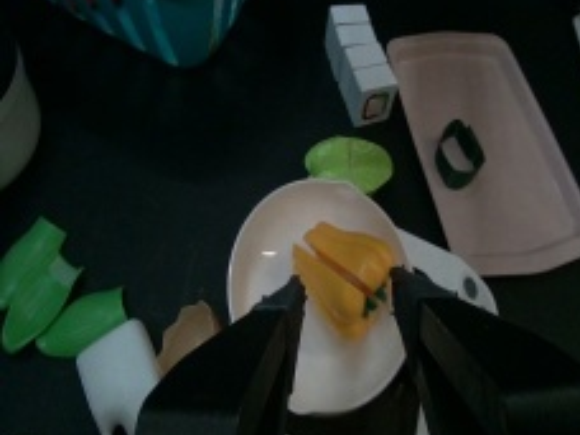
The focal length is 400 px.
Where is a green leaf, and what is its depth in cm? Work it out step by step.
Position in the image: (352, 161)
Opposite edges: (312, 149), (392, 175)
Apparent span = √((392 - 312)² + (175 - 149)²) = 84 px
Real span ≈ 7.1 cm
Depth = focal length × real span / apparent span = 400 × 7.1 / 84 = 33.8 cm
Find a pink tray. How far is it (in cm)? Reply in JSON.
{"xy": [522, 181], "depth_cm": 39.7}
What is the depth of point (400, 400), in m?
0.256
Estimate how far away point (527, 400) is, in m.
0.071
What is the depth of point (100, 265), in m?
0.300
